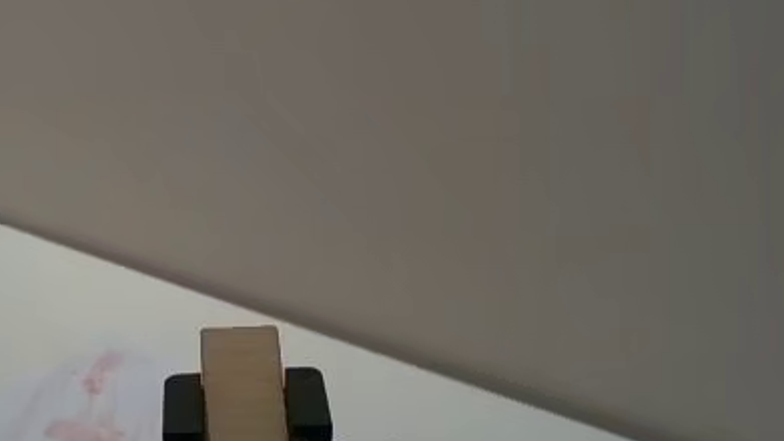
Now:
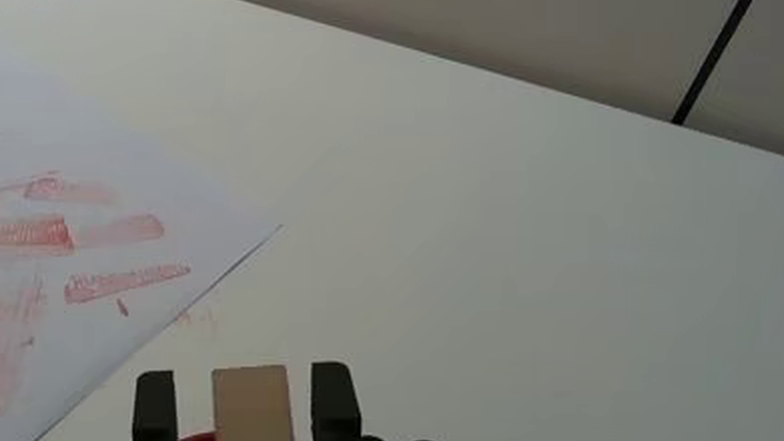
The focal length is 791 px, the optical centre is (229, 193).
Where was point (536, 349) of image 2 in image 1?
out of view
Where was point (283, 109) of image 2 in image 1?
out of view
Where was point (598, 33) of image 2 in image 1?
out of view
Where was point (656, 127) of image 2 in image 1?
out of view
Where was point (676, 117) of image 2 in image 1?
out of view
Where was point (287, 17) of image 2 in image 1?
[547, 423]
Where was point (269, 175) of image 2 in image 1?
out of view
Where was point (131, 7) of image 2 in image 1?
[391, 407]
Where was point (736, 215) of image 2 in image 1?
out of view
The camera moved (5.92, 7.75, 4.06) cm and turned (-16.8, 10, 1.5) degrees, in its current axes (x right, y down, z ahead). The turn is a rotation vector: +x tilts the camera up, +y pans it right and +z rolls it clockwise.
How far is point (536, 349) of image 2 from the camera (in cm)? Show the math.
Match in image 1: out of view, so can't triangulate
Depth ≈ 25.9 cm
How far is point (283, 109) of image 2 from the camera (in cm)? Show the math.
Match in image 1: out of view, so can't triangulate
Depth ≈ 34.0 cm
